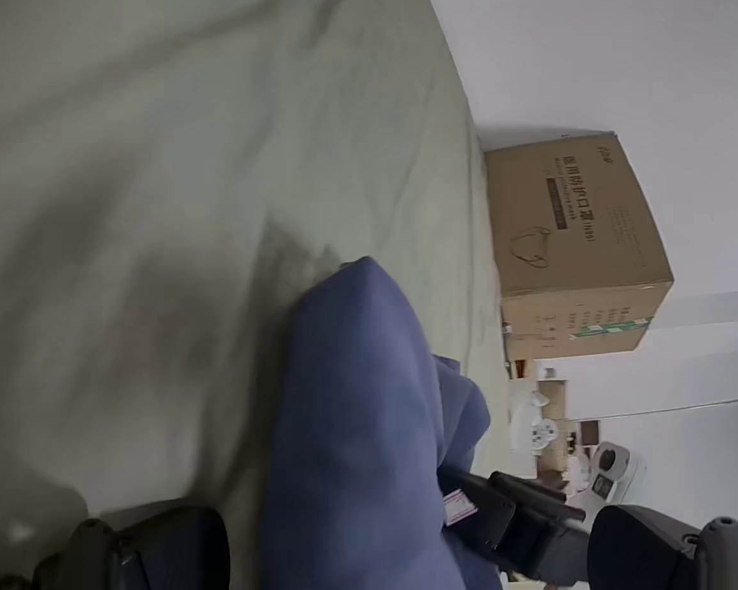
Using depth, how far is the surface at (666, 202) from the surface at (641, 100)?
approx. 57.6 cm
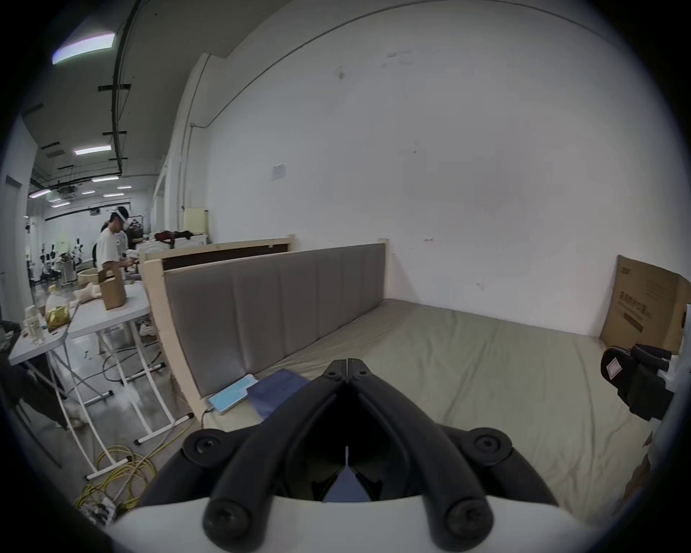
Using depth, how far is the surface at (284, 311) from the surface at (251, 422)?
approx. 35.4 cm
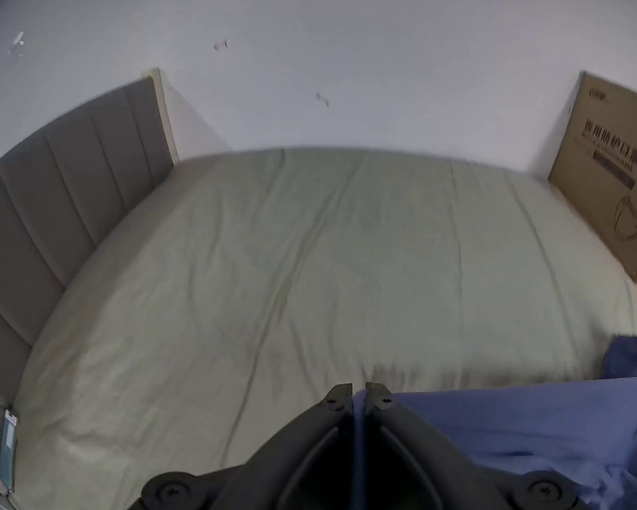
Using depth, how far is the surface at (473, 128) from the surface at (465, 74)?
approx. 19.8 cm
